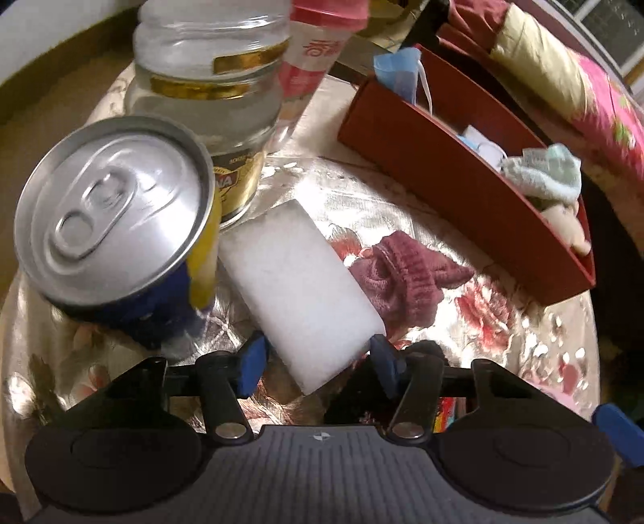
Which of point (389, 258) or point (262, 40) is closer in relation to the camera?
point (262, 40)

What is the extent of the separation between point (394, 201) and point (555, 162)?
0.736 feet

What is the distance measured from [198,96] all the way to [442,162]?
0.604ft

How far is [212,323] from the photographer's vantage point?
0.16m

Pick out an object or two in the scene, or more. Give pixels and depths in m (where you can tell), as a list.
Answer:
- drink can (117,213): 0.053 m
- flowered counter (502,322): 0.230 m
- pink-capped bottle (310,53): 0.127 m
- crumpled dark pink sock (402,277): 0.164 m
- white sponge (300,282): 0.151 m
- glass jar (209,81)

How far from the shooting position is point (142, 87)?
82 millimetres

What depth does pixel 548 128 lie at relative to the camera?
1.183ft

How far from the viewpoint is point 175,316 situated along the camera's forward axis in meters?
0.07

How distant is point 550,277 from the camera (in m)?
0.23

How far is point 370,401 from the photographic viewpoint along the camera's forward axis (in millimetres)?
140

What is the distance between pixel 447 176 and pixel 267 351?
186 mm

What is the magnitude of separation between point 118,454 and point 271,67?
0.13m

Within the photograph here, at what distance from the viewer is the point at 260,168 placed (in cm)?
15.3

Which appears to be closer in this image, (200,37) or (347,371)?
(200,37)

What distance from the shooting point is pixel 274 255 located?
6.04 inches

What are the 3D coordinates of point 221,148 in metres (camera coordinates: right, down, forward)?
(-0.041, -0.050, 0.110)

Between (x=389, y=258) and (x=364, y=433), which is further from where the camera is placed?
(x=389, y=258)

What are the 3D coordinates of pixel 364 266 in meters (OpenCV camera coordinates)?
(0.025, -0.003, 0.179)
